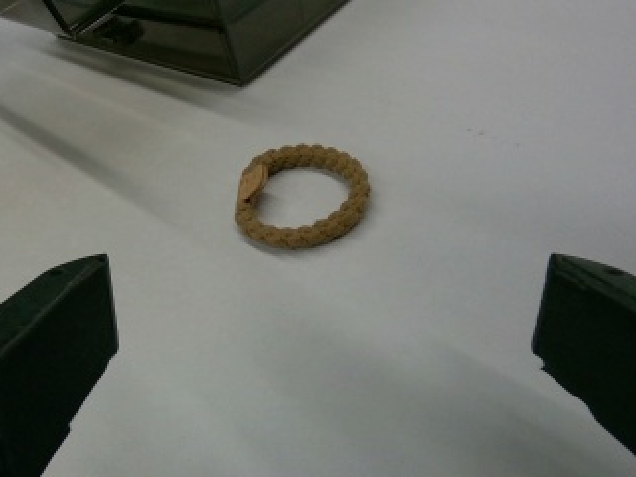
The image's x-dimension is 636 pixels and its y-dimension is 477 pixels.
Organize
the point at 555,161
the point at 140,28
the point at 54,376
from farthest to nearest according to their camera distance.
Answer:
1. the point at 140,28
2. the point at 555,161
3. the point at 54,376

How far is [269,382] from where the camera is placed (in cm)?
13.2

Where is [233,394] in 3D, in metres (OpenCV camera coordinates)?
(-0.026, 0.048, 0.132)

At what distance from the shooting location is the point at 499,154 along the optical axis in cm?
17.8

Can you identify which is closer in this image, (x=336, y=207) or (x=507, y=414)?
(x=507, y=414)

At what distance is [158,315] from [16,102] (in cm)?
24.5

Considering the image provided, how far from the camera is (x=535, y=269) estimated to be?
0.143 metres

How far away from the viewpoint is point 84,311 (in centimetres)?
7.4

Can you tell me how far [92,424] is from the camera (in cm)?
13.2

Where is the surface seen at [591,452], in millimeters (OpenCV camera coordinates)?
(66, 52, 109)

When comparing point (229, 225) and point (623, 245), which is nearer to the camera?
point (623, 245)

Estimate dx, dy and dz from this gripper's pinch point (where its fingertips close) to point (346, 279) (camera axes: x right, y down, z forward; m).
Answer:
(0.010, 0.008, 0.039)

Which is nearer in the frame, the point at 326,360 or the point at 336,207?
the point at 326,360

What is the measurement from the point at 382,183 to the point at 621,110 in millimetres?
100

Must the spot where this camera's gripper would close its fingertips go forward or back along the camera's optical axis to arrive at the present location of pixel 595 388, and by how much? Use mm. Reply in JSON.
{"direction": "back", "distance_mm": 34}

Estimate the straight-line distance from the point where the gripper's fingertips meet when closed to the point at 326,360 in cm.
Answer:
3.8

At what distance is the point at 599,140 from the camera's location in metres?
0.174

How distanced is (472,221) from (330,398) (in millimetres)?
80

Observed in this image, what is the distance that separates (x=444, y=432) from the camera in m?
0.116

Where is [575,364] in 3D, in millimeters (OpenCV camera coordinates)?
(47, 23, 82)

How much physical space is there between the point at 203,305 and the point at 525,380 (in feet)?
0.342

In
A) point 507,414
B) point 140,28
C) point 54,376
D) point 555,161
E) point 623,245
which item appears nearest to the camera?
point 54,376

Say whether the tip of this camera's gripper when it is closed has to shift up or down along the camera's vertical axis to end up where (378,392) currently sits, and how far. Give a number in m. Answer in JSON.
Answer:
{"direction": "down", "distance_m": 0.038}

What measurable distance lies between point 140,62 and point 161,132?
0.097 m

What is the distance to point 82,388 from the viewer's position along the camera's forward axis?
0.073m

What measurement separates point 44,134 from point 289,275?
20.5cm

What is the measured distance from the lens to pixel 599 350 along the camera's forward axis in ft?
0.252
